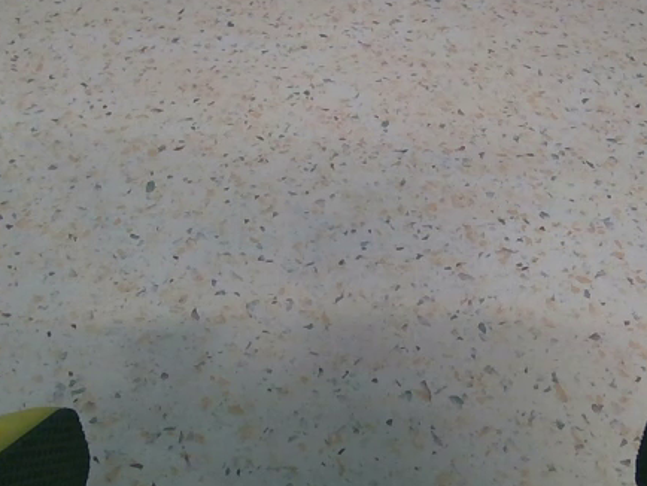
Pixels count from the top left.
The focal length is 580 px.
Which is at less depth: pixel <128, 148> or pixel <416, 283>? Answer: pixel <416, 283>
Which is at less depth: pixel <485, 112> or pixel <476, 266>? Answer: pixel <476, 266>
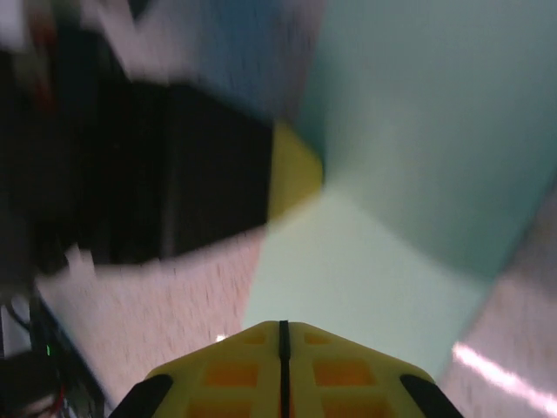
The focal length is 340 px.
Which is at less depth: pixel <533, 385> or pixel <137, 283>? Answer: pixel <533, 385>
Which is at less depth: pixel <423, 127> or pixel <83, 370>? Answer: pixel <423, 127>
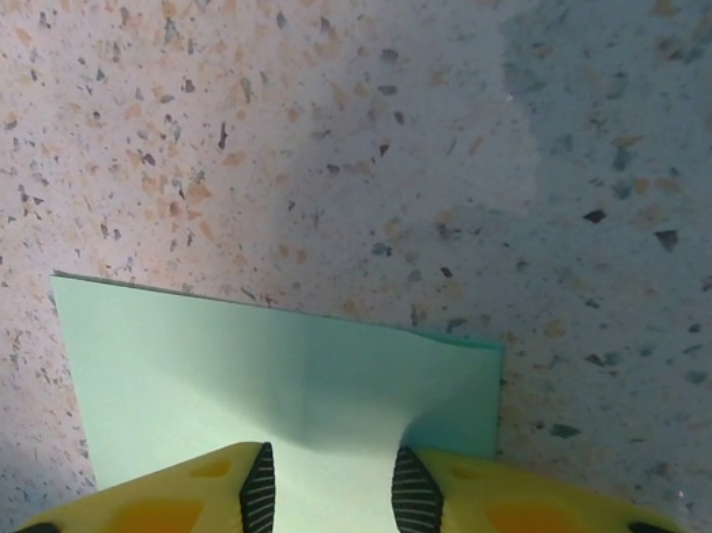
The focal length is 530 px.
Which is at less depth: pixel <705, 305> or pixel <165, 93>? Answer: pixel <705, 305>
